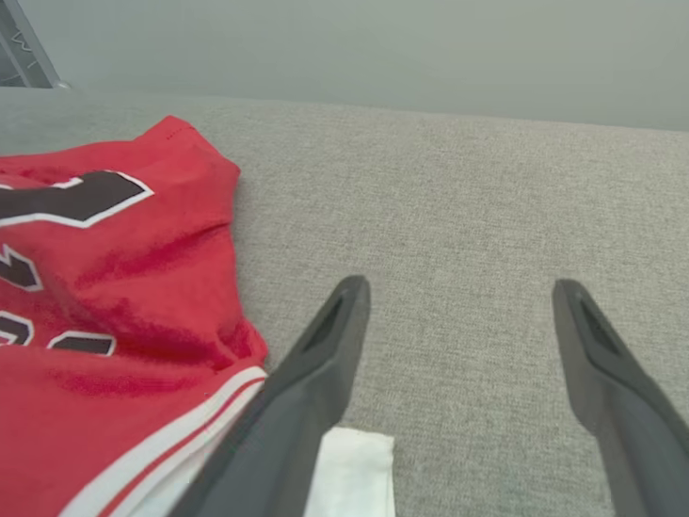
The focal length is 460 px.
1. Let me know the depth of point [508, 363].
18 cm
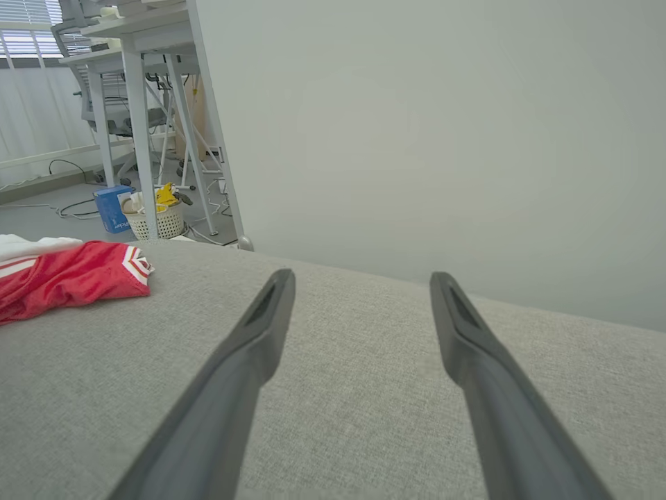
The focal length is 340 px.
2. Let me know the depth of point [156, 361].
28 cm
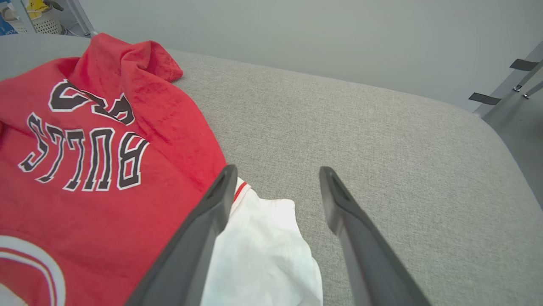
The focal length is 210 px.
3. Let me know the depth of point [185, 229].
7 cm
